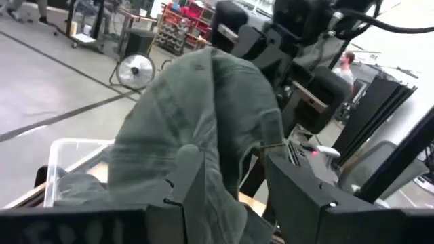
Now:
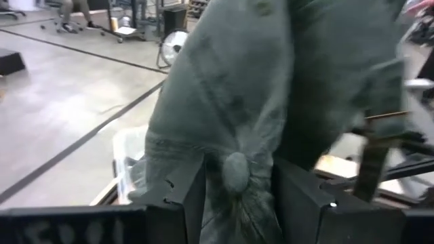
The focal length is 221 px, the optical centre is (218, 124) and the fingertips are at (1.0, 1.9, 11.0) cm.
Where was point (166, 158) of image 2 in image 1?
[127, 163]
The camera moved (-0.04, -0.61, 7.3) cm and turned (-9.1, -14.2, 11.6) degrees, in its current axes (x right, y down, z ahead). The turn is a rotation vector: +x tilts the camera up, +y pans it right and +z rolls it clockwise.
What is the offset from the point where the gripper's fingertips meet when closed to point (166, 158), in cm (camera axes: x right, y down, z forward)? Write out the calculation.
In image 1: (127, 163)
Lens distortion: small, but the shift is too small to rely on once the turn is undone
Depth by eye ≈ 11.0 cm
Right of the camera = (x − centre x) × depth ÷ focal length = (166 − 218) × 11.0 ÷ 221 = -2.6 cm
Down from the camera = (y − centre y) × depth ÷ focal length = (158 − 124) × 11.0 ÷ 221 = 1.7 cm
From the fingertips = (right, down, depth) − fingertips = (-2.6, 1.7, 11.0) − (1.0, 1.9, 11.0) = (-3.6, -0.2, 0.0) cm
If I closed now, would that point be between the fingertips? maybe
